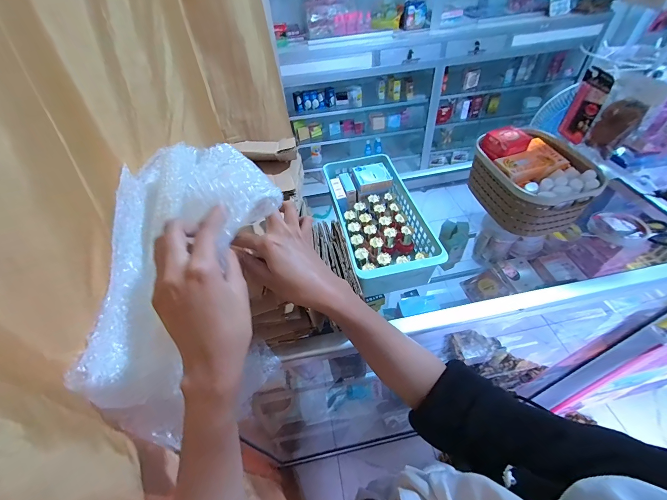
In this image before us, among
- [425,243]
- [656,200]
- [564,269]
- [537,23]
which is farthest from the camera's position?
[537,23]

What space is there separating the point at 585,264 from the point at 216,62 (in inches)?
38.06

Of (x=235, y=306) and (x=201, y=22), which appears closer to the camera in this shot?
(x=235, y=306)

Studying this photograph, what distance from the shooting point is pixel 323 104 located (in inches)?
69.01

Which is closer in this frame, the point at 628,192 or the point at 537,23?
the point at 628,192

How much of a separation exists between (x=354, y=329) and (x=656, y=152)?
29.83 inches

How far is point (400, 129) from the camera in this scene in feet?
6.252

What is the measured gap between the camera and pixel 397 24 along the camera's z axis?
1725mm

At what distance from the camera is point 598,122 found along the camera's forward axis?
1.614 feet

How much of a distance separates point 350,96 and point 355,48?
9.95 inches

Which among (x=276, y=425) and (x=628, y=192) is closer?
(x=628, y=192)

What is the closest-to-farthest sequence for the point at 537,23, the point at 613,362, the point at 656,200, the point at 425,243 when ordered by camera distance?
the point at 425,243 < the point at 656,200 < the point at 613,362 < the point at 537,23

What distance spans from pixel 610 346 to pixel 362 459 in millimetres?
900

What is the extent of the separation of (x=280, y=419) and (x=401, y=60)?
1.775m

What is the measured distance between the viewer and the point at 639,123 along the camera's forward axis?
446 millimetres

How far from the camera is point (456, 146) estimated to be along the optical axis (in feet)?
6.650

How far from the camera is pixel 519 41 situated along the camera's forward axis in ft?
5.326

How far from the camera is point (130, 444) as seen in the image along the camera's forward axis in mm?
260

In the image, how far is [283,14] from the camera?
170.6 cm

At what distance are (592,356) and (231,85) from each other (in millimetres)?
1140

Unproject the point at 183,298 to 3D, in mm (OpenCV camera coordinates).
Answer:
(-115, 37, 225)

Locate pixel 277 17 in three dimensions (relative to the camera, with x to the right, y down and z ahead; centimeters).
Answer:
(-33.2, -137.1, 173.0)

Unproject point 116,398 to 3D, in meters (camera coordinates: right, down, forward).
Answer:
(-0.254, 0.174, 0.344)
